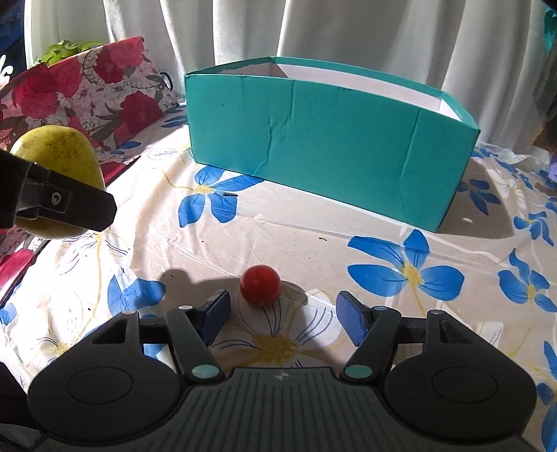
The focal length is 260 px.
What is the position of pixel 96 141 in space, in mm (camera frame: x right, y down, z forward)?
(-289, -145, 312)

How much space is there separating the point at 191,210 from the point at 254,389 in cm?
20.2

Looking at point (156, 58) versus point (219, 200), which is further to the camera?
point (156, 58)

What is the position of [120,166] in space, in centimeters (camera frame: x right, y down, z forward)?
(-21.4, -9.0, 29.0)

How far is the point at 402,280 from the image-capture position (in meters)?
0.181

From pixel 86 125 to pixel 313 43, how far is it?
0.427 m

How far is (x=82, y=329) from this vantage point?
0.444ft

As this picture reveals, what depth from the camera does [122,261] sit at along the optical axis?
0.181 meters

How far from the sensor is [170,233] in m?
0.208

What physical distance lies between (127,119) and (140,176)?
0.569 feet

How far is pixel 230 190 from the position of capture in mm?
255

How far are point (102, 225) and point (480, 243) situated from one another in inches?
12.23

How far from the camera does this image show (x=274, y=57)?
1.161 feet

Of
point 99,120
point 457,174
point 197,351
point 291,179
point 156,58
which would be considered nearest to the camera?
point 197,351

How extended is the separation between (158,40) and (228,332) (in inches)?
25.83

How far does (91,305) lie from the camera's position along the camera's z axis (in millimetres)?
150

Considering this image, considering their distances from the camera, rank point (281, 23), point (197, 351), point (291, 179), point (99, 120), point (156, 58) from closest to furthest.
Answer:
point (197, 351), point (291, 179), point (99, 120), point (281, 23), point (156, 58)

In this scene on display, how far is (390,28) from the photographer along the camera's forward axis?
0.348 m

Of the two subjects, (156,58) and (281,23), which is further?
(156,58)

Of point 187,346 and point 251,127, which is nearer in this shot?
point 187,346

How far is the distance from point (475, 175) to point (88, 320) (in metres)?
0.509

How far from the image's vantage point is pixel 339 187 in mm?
236

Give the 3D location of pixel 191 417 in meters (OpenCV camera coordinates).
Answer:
(-0.018, 0.037, 0.040)
